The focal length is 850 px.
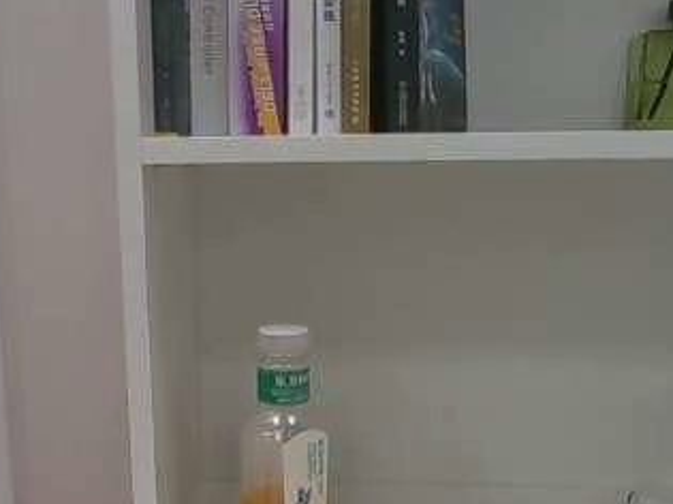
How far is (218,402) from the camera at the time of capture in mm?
853

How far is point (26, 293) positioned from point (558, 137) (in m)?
0.541

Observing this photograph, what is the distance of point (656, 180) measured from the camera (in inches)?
33.03

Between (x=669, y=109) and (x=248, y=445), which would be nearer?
(x=248, y=445)

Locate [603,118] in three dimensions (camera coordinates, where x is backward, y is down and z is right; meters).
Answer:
(-0.831, -0.120, 0.243)

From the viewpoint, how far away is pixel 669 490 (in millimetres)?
855

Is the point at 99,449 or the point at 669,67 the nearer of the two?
the point at 669,67

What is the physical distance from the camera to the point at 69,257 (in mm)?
841

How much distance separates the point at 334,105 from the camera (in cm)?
63.3

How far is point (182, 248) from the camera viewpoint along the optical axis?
75.9 centimetres

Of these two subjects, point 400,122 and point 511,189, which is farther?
point 511,189

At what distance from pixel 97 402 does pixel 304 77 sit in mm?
421

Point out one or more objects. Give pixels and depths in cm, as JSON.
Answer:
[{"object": "orange drink bottle", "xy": [283, 458], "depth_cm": 62.1}]

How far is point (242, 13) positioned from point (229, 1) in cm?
1.4

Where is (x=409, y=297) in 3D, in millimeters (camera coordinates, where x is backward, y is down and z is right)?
(-846, 47, 70)

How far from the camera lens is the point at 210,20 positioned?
25.68 inches

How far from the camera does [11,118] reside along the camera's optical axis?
0.826 m

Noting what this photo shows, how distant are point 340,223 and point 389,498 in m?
0.277
